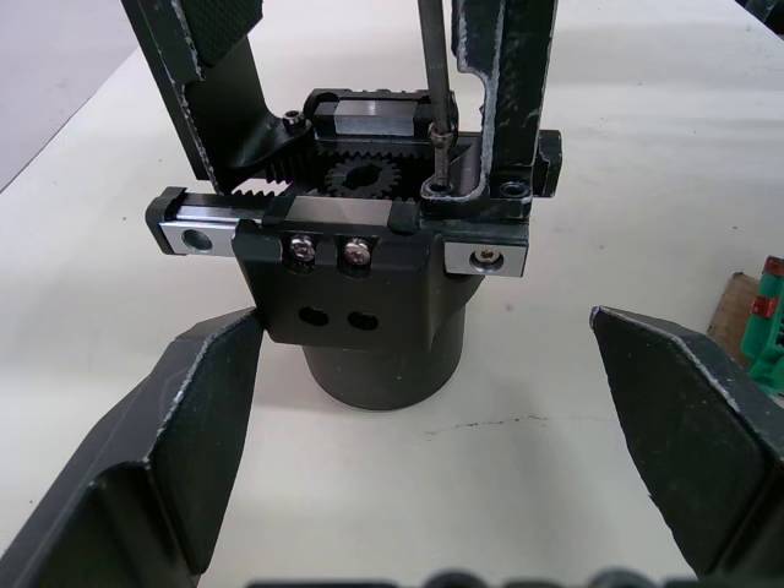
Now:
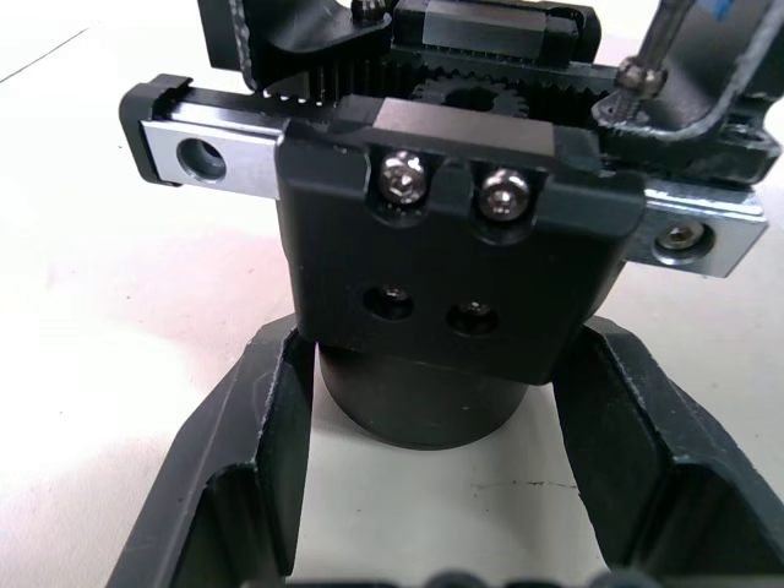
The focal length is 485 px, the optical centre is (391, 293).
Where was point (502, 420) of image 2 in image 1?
[443, 382]
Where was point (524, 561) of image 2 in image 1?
[467, 479]
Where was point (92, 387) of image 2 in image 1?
hidden
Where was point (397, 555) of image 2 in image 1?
[374, 489]
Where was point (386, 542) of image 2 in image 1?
[365, 481]
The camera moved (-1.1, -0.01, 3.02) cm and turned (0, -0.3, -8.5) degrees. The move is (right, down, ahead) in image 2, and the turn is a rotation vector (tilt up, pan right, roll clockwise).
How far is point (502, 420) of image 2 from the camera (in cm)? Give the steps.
In image 1: (443, 382)
Lens distortion: small
With the camera's turn undone = (443, 382) rotated by (0, 0.3, 8.5) degrees = (432, 389)
Shift in x = 432 − 502 = -70 px
Pixels from centre = 432 − 391 = 41 px
Depth = (focal length × move right − pixels from centre × move ahead) ÷ shift = (485 × (-1.1) − 41 × 3.02) ÷ (-70) = (-533.5 − 123.82) ÷ (-70) = -657.32 ÷ (-70) = 9.4 cm
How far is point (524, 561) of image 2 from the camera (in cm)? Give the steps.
In image 1: (467, 479)
Lens distortion: small
With the camera's turn undone = (467, 479) rotated by (0, 0.3, 8.5) degrees = (441, 489)
Shift in x = 441 − 524 = -83 px
Pixels from centre = 441 − 391 = 50 px
Depth = (focal length × move right − pixels from centre × move ahead) ÷ shift = (485 × (-1.1) − 50 × 3.02) ÷ (-83) = (-533.5 − 151) ÷ (-83) = -684.5 ÷ (-83) = 8.2 cm
